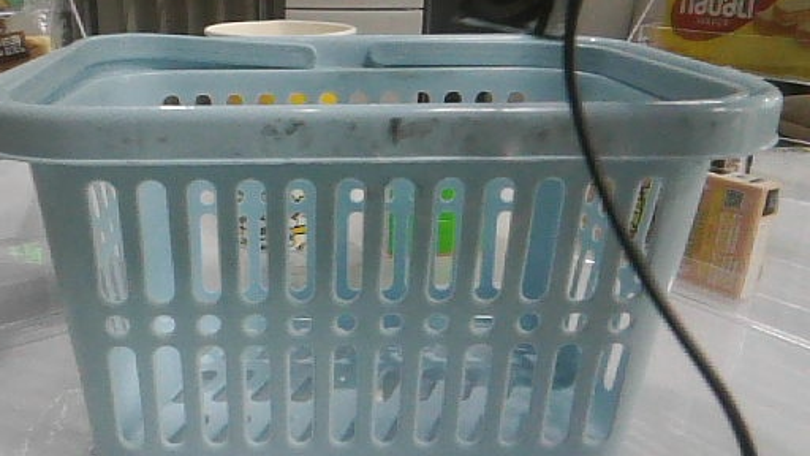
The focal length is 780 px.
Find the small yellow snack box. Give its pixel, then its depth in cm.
(722, 241), 53.9 cm
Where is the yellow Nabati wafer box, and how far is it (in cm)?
(747, 5), 58.4 cm
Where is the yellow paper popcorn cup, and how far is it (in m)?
(242, 30), 0.667 m
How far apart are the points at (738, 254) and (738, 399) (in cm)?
14.5
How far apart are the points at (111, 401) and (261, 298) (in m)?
0.09
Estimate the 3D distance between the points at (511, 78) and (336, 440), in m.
0.26
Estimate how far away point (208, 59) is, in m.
0.47
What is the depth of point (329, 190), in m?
0.30
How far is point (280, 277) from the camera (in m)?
0.32
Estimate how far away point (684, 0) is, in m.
0.62
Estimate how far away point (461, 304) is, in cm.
32.0
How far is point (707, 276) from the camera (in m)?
0.55
